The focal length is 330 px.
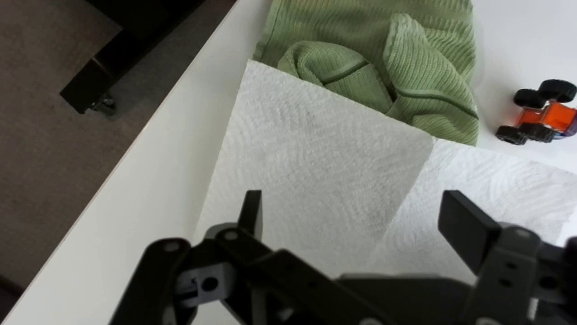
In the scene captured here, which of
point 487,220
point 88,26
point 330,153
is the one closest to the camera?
point 487,220

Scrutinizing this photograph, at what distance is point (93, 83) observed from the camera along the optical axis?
96.7 centimetres

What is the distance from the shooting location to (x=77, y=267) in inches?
12.75

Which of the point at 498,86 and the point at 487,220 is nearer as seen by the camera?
the point at 487,220

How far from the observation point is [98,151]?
1.15 metres

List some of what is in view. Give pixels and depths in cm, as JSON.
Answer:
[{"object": "paper towel", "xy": [324, 158], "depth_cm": 26.3}, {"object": "bunched green cloth", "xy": [373, 58], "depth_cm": 28.6}, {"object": "toy truck", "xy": [541, 116], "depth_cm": 29.3}]

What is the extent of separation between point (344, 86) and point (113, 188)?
236mm

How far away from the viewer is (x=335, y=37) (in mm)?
293

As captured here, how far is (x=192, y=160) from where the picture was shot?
0.32 meters

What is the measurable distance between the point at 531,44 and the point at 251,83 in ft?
0.92

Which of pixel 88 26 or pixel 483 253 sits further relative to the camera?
pixel 88 26

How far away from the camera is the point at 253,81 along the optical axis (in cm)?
25.6

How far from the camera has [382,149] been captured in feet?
0.79

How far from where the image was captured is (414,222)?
0.911 ft

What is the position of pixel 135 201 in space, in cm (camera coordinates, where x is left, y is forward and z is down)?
(14.9, 32.1, 3.7)

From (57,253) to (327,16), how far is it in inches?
13.36

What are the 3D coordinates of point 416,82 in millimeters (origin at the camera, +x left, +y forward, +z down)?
(-102, 264, -65)

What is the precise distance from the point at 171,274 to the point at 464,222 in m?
0.12
